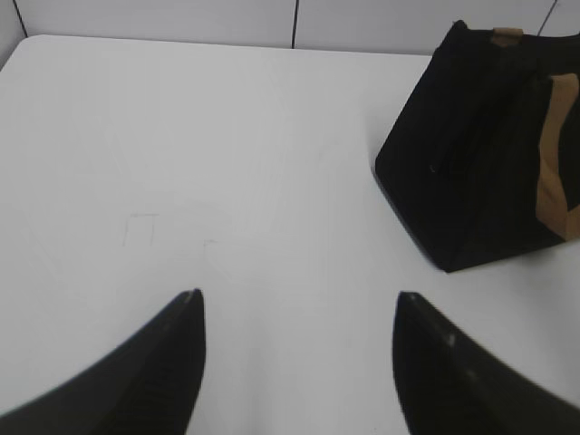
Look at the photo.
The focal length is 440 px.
Left/right offset of the bag near x=481, y=154 with respect to the end effector?
(A) 14.4 centimetres to the right (B) 14.4 centimetres to the left
Answer:
A
Distance of the bag near x=481, y=154 from the lens?
(A) 34.8 centimetres (B) 19.6 centimetres (C) 62.1 centimetres
Answer:
A
